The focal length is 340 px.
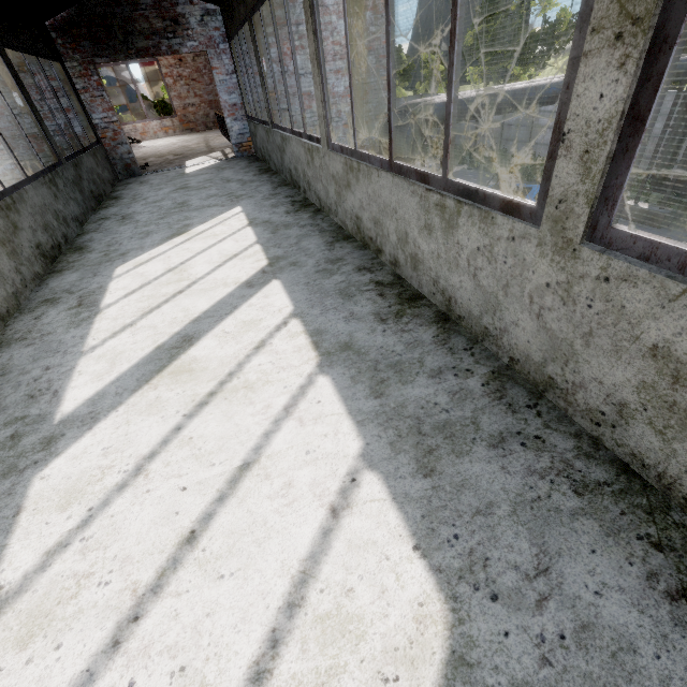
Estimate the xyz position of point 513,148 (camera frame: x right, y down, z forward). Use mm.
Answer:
(12545, -14366, 25328)

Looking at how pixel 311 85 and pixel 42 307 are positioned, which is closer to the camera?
pixel 42 307

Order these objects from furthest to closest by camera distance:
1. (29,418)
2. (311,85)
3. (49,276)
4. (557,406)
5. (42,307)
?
(311,85), (49,276), (42,307), (29,418), (557,406)

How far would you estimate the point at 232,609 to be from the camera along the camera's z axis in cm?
122

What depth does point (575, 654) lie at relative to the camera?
1.03m

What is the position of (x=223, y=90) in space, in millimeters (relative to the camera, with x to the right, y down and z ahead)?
(-2910, -6146, 8352)

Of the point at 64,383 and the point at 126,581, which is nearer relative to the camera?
the point at 126,581

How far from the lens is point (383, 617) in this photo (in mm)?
1152

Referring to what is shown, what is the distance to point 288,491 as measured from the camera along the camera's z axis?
5.08ft

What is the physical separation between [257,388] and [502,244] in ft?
5.22

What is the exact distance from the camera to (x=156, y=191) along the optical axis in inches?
274

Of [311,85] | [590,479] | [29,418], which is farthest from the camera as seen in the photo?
[311,85]

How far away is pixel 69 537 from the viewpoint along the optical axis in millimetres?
1494

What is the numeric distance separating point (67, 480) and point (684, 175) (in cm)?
1923

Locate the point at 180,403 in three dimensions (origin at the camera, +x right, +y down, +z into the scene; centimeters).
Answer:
(-98, 36, 207)

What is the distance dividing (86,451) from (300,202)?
14.2 feet

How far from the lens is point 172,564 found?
136 cm

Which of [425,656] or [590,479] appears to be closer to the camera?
[425,656]

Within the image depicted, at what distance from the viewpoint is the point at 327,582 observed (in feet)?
4.10

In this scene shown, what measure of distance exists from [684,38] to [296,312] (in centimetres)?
229

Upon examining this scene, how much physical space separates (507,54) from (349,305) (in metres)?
31.9

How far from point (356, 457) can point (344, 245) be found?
102 inches

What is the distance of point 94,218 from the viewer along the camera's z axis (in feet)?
19.1
